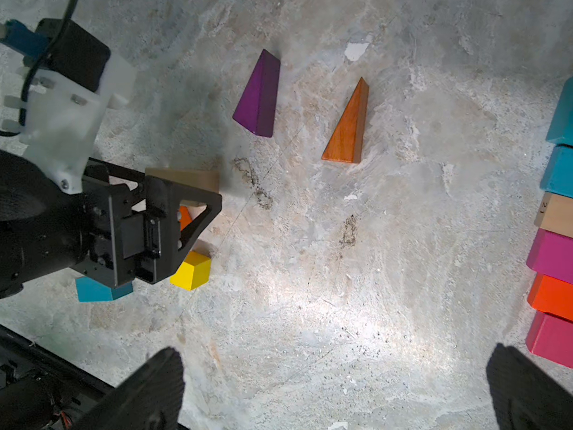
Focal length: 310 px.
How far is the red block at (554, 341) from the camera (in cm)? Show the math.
Physical size ≈ 2.9 cm
Opposite edges: (548, 359), (563, 319)
Size in the image = √((563 − 548)² + (359 − 319)²) = 43 px
Depth = focal length × physical size / size in the image = 310 × 2.9 / 43 = 20.9 cm
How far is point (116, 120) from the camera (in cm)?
32.1
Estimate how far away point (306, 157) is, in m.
0.274
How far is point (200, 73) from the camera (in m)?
0.293
